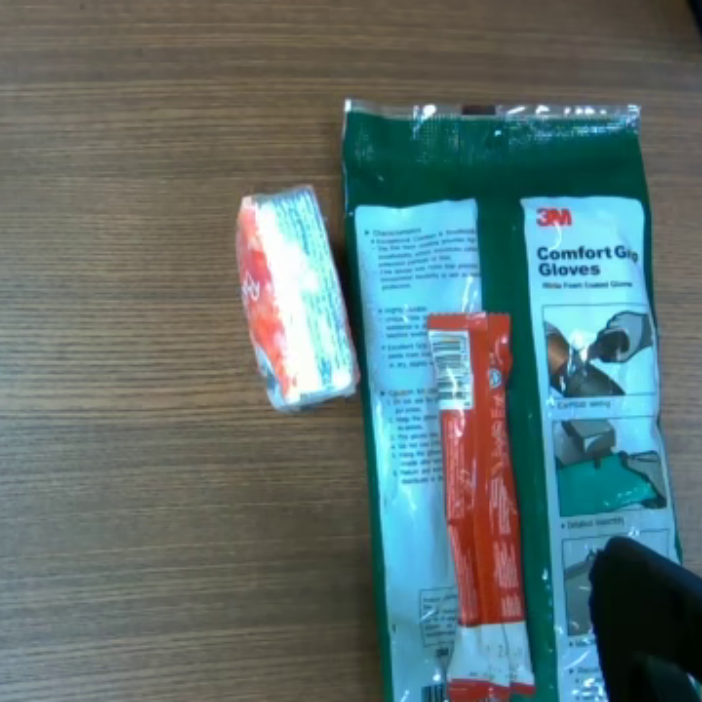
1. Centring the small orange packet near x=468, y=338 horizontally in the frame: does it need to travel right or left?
left
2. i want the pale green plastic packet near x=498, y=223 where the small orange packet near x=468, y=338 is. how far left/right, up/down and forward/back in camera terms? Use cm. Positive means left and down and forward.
[+1.6, +4.8, -1.1]
